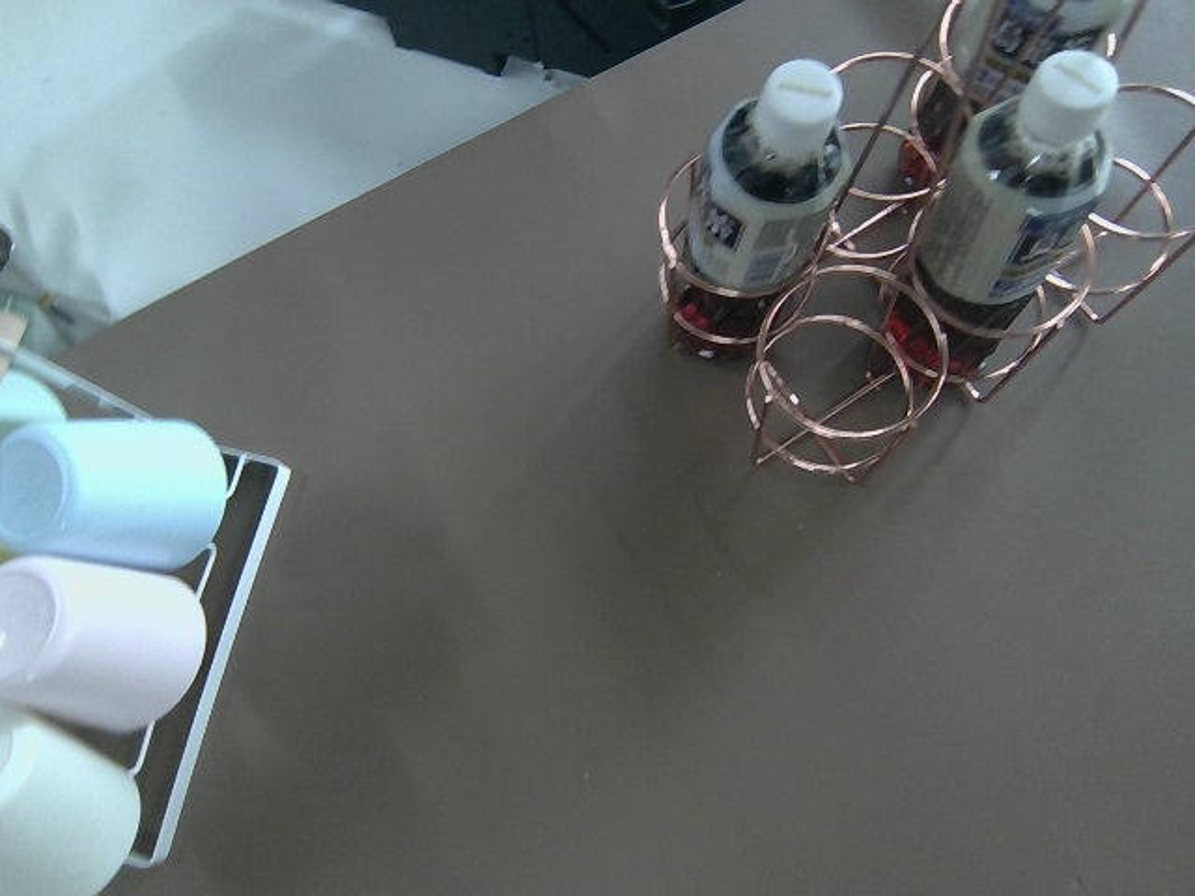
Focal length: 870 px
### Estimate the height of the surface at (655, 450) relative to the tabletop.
0.0 centimeters

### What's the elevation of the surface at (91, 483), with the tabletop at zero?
16.5 centimeters

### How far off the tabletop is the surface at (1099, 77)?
19.1 centimeters

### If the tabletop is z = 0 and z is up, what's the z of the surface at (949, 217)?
12.3 centimeters

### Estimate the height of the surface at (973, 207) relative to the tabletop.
14.1 centimeters

